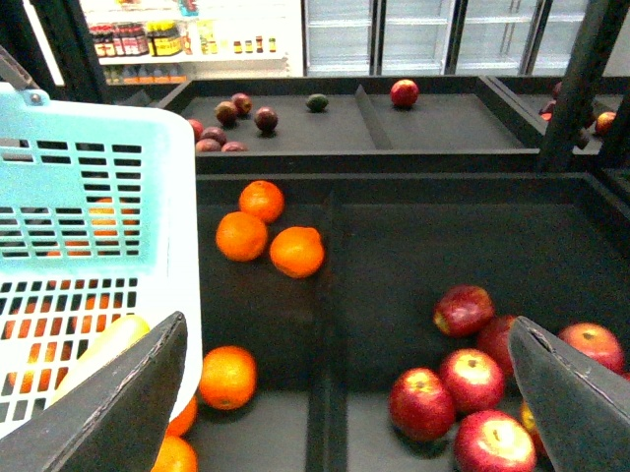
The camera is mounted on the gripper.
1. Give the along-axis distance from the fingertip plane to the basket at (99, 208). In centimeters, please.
Estimated 28.9 cm.
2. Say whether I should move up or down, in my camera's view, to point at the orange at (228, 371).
Down.
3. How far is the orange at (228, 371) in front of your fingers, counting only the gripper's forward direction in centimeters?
26.0 cm forward.
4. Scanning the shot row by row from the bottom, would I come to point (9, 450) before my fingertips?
Yes.
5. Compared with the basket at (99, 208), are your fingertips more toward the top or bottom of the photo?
The fingertips are nearer the bottom of the photo than the basket at (99, 208).
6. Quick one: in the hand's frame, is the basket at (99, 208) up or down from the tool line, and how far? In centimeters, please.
Shift 10.4 cm down.
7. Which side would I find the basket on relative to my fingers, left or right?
My answer: left.
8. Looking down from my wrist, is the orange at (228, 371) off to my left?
Yes.
